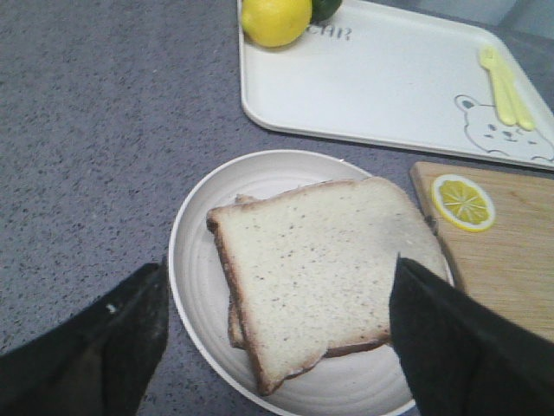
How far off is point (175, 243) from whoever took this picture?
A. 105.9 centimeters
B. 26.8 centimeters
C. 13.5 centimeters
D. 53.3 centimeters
B
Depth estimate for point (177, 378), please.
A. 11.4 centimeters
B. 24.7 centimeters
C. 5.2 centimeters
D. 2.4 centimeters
B
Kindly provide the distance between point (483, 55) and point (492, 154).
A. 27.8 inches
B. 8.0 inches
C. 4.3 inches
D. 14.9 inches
B
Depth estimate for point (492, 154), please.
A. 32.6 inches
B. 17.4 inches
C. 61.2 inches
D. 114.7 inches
B
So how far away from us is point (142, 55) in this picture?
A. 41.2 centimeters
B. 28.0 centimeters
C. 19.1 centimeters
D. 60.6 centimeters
A
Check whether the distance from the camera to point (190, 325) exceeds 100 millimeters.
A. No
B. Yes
B
